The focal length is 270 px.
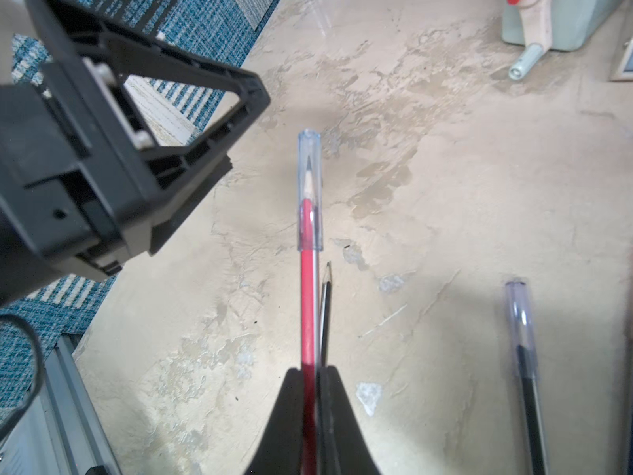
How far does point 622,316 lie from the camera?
136mm

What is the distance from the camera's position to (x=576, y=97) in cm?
18.4

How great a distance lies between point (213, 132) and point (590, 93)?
241 mm

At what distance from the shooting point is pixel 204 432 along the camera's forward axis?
0.724ft

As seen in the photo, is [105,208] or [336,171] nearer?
[105,208]

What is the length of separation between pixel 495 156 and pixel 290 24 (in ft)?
1.258

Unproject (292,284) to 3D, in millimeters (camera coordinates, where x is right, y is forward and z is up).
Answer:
(-21, 235, -38)

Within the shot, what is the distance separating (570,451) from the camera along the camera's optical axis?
128 millimetres

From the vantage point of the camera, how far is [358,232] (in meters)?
0.224

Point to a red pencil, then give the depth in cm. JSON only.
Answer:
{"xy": [307, 313], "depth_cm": 9.8}

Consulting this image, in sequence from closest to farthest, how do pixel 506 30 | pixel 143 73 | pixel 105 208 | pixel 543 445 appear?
pixel 105 208, pixel 143 73, pixel 543 445, pixel 506 30

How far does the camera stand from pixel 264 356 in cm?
22.1

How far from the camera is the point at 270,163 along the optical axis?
313 millimetres

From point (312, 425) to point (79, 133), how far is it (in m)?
0.111

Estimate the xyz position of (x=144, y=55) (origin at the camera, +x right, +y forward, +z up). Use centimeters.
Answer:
(-6.8, 10.3, 6.7)

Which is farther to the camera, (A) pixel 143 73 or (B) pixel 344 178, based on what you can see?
(B) pixel 344 178

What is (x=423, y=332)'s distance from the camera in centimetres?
17.4

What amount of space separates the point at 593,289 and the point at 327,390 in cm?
15.8

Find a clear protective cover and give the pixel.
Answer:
[309,193]
